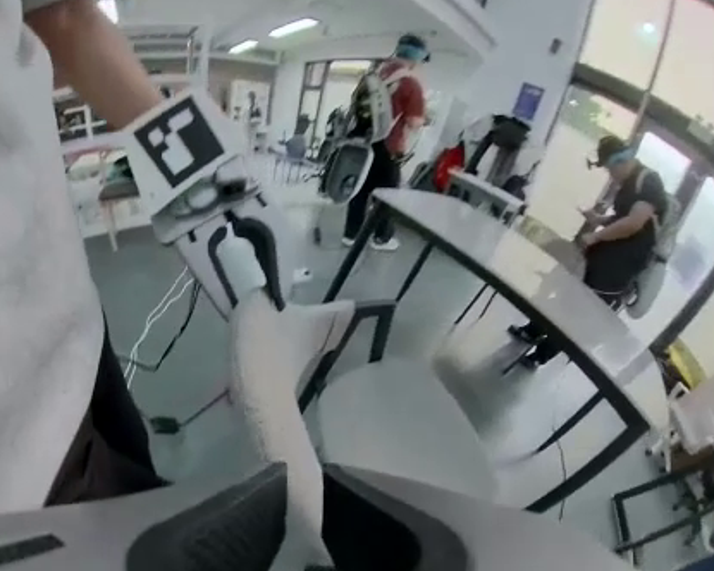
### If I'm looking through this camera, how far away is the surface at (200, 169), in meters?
0.175 m.

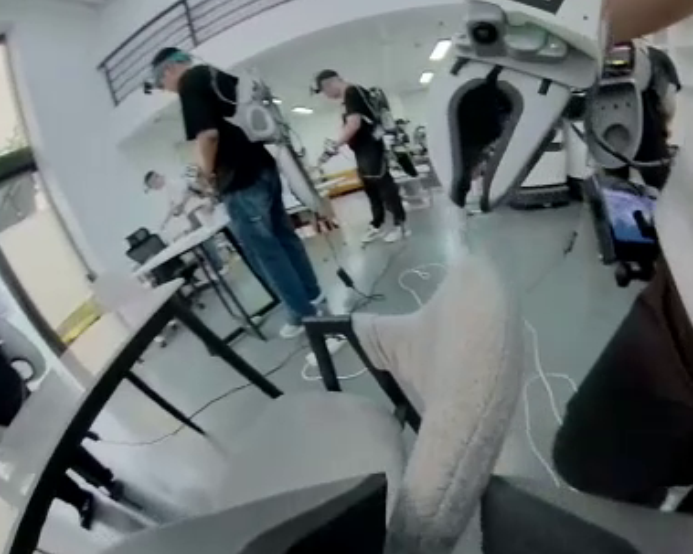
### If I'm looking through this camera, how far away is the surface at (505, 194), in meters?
0.164 m.

